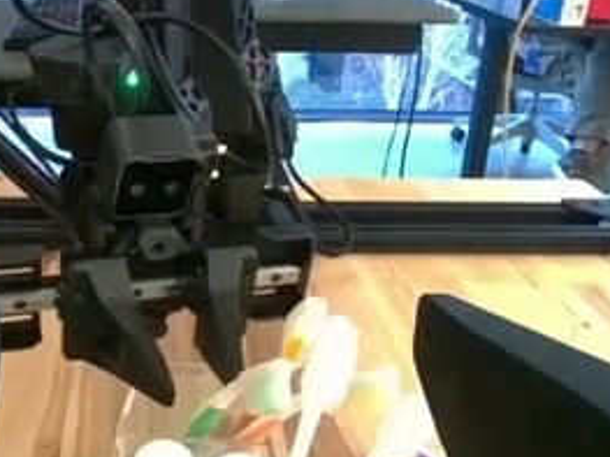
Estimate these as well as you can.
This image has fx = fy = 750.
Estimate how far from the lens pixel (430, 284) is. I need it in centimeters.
roughly 65.2 centimeters
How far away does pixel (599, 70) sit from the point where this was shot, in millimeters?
roughly 2813 millimeters
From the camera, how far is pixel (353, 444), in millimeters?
roughly 461 millimeters
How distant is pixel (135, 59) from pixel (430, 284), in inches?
roughly 13.7 inches
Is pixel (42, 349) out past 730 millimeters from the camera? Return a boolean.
false
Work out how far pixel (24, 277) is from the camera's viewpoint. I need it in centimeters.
roughly 36.0 centimeters
